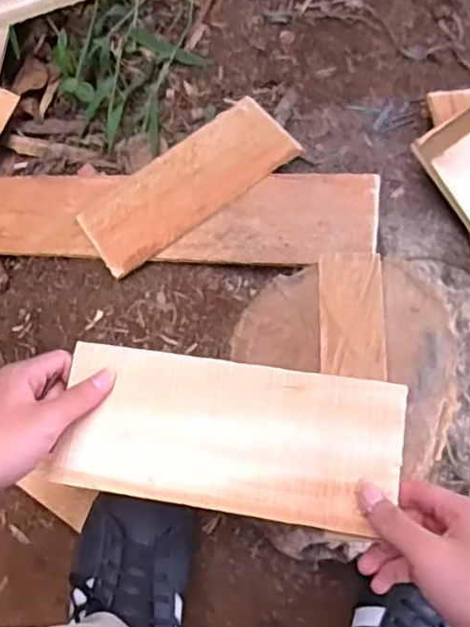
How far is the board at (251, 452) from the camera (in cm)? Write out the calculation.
Edge pixels: (68, 384), (404, 441)
Actual size ≈ 24.6 cm
Apparent size = √((404 - 68)² + (441 - 384)²) = 341 px
Focal length ≈ 660 px
Depth = focal length · actual size / apparent size = 660 · 24.6 / 341 = 47.6 cm
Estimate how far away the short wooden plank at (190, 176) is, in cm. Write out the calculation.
Edge pixels: (95, 250), (277, 123)
Actual size ≈ 24.7 cm
Apparent size = √((277 - 95)² + (250 - 123)²) = 222 px
Depth = focal length · actual size / apparent size = 660 · 24.7 / 222 = 73.4 cm
